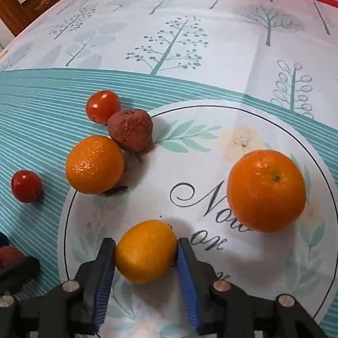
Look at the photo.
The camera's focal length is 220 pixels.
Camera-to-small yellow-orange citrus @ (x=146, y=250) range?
10.4 centimetres
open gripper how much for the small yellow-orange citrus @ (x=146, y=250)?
3.5 centimetres
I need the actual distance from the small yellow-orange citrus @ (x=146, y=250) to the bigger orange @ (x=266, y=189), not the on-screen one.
6.5 centimetres
